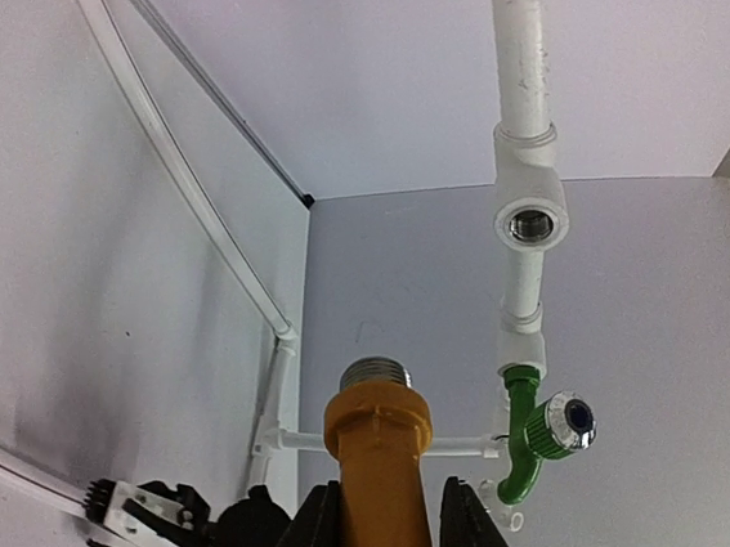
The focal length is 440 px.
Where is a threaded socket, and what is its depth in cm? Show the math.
Pixel: (374, 368)
Edges: (343, 374), (407, 371)
Size in the image = √((407 - 343)² + (374 - 371)²) = 64 px
Real size ≈ 1.8 cm
Distance = focal length × real size / size in the image = 440 × 1.8 / 64 = 12.4 cm
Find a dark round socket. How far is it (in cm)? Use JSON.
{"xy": [577, 411], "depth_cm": 23.8}
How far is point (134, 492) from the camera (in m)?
0.25
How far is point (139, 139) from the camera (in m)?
0.42
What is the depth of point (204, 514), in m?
0.33
